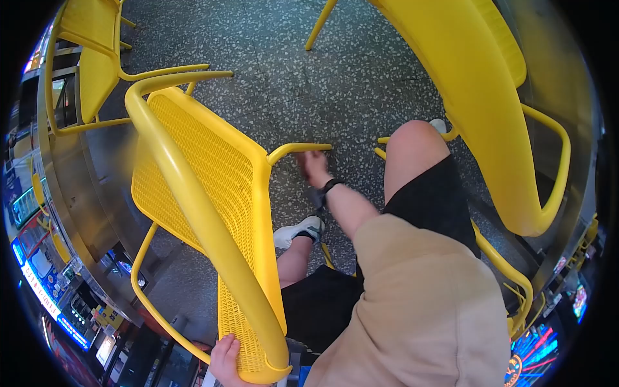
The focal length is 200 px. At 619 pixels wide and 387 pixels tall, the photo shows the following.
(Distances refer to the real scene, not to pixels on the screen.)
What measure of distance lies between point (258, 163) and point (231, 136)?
0.278 ft

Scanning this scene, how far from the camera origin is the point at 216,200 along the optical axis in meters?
0.465

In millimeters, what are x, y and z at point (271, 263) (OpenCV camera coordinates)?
(-55, 103, 276)

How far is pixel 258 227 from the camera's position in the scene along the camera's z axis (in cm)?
33.4

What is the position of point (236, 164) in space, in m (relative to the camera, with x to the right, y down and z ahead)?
(-0.160, -0.064, 0.415)

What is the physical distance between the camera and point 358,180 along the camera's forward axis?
2.760 ft

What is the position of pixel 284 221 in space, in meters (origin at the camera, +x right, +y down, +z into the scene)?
(-0.122, 0.136, 0.953)

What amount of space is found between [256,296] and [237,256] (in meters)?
0.037

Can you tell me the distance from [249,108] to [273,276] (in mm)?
688

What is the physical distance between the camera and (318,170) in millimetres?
587

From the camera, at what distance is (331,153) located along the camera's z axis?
0.793 meters

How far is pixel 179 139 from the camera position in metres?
0.395

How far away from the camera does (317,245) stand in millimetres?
1016

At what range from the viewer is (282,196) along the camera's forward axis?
0.896 m

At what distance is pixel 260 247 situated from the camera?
0.988 ft
